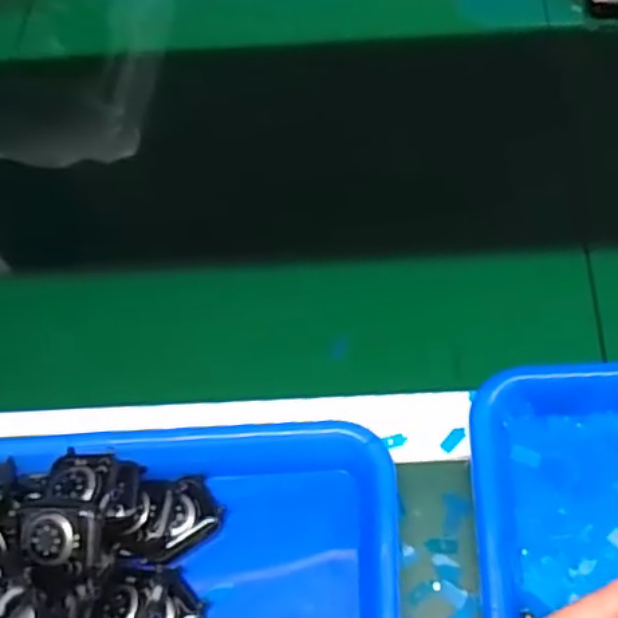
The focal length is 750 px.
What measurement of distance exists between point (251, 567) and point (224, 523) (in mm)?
27

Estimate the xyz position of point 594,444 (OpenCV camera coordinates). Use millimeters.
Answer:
(153, 73, 380)

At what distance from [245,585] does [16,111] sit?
1.914ft

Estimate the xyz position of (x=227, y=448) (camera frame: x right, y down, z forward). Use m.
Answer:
(-0.042, 0.077, 0.408)

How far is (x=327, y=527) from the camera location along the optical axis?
382 millimetres

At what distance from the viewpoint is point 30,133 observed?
32.17 inches

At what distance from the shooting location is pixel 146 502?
0.387 meters

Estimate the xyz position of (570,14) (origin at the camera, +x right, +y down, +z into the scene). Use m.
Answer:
(0.207, -0.227, 0.595)

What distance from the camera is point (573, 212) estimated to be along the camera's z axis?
3.370 feet

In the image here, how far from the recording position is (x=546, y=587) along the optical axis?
34.3 cm

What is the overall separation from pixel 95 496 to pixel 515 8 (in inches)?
20.84

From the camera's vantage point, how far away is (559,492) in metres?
0.369

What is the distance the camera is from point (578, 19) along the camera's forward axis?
0.593 m

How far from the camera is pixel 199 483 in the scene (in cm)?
39.9

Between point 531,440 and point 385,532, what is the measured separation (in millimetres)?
97

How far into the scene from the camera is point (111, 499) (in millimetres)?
374
